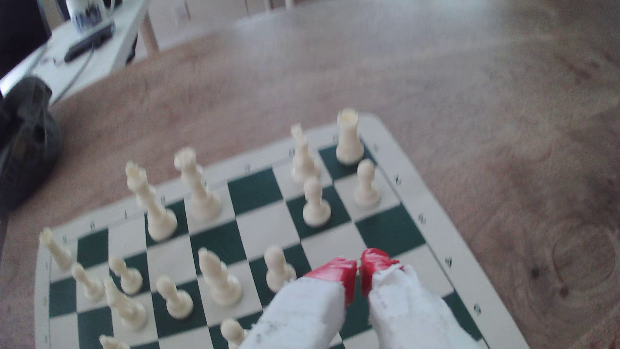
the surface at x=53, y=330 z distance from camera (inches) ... 8.5
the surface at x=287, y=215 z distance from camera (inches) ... 10.8
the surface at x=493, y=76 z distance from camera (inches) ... 14.5
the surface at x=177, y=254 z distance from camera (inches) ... 10.3
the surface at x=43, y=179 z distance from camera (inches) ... 13.2
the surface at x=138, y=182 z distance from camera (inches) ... 9.4
